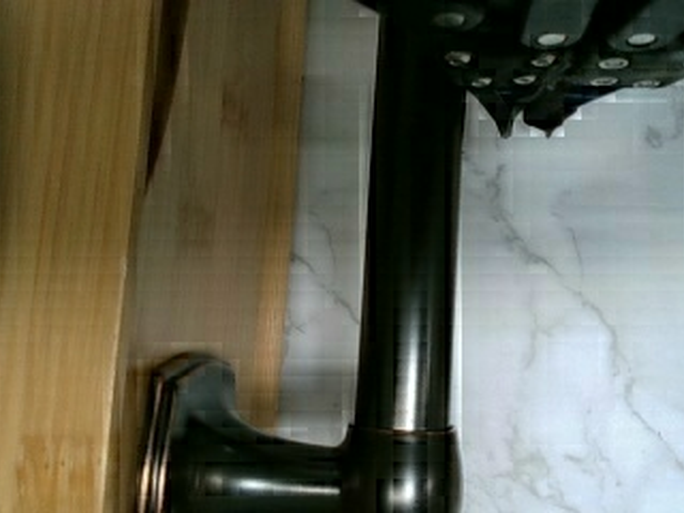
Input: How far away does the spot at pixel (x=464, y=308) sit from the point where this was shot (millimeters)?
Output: The camera is 206 mm from the spot at pixel (x=464, y=308).
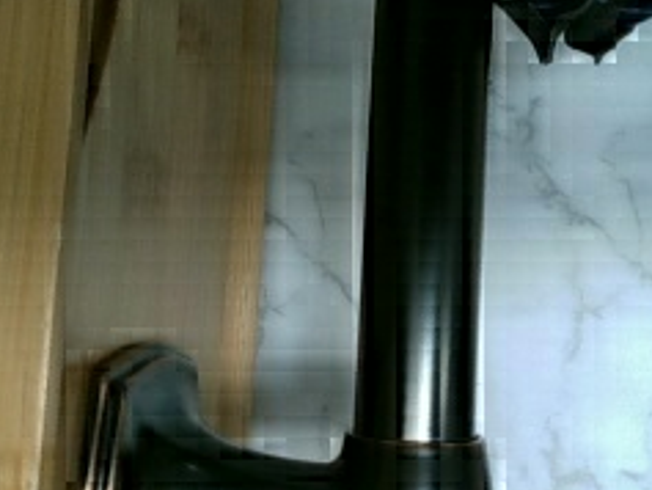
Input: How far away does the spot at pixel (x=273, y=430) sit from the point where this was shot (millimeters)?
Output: The camera is 214 mm from the spot at pixel (x=273, y=430).
